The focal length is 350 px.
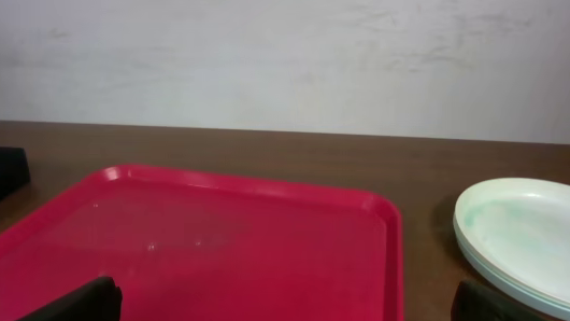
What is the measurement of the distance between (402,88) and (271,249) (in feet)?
1.176

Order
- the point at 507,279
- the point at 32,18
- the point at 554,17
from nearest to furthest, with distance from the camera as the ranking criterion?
the point at 507,279
the point at 554,17
the point at 32,18

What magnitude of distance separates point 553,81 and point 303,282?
498mm

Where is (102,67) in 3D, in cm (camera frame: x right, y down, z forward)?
(-33.6, -17.1, 64.2)

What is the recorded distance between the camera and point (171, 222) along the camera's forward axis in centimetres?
40.5

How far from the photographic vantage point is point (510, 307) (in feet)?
0.243

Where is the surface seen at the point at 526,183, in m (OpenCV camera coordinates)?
(0.285, 0.027, 0.409)

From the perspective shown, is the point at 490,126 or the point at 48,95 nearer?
the point at 490,126

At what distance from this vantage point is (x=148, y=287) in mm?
319

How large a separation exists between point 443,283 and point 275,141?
0.357 meters

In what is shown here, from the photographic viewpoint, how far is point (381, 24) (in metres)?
0.529

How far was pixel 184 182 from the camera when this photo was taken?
0.479 meters

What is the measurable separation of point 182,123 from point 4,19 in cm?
36.5

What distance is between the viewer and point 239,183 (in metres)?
0.460

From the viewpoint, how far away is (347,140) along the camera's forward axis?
597mm

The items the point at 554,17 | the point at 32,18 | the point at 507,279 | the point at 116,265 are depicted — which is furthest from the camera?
the point at 32,18

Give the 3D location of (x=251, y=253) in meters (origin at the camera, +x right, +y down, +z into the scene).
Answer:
(-0.035, 0.095, 0.355)

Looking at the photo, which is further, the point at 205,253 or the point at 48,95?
the point at 48,95

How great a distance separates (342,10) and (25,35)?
574mm

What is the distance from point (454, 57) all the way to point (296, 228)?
36.8 cm

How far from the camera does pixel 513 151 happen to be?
548 mm

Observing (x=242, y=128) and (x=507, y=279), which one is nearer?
(x=507, y=279)

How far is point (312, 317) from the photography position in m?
0.286
